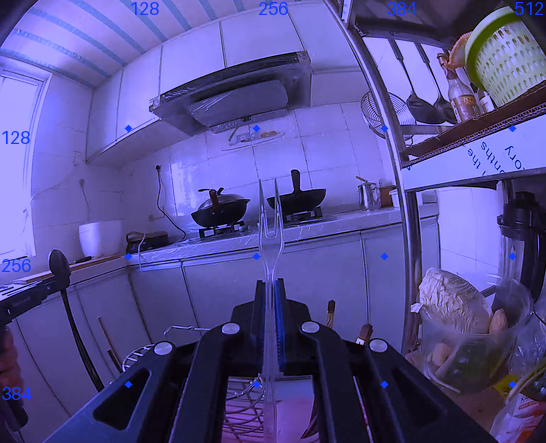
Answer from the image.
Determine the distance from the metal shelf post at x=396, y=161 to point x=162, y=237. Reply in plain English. Around 137.2 cm.
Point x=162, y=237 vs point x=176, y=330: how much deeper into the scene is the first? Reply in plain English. That's about 34.6 cm.
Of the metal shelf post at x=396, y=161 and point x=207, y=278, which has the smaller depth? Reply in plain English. Should be the metal shelf post at x=396, y=161.
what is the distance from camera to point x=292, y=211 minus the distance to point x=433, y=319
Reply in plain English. 84.5 cm behind.
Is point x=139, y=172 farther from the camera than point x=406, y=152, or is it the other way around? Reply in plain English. The more distant is point x=139, y=172.
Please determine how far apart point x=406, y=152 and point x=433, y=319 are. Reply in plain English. Best guess: 28.9 cm.
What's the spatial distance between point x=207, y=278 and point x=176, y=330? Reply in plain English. roughly 38.6 cm
